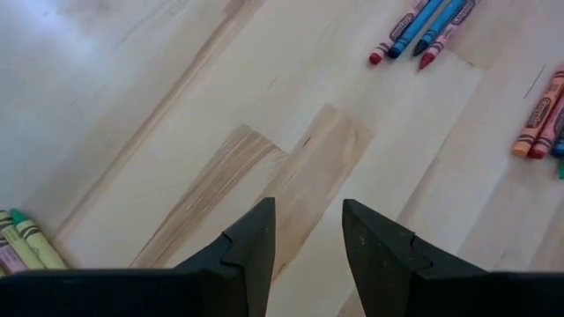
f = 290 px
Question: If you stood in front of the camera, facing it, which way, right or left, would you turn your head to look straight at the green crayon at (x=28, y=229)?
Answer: Right

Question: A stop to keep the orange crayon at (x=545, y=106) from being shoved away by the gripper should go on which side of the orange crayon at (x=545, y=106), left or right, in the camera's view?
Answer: Right

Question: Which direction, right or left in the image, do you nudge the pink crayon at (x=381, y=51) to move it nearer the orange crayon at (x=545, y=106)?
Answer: Right

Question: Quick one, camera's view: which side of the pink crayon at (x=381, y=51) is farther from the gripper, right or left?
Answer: Right

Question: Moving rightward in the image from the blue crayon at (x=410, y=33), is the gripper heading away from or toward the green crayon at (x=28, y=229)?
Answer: Away from

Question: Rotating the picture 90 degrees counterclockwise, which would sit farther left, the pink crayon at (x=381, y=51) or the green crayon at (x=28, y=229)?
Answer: The pink crayon

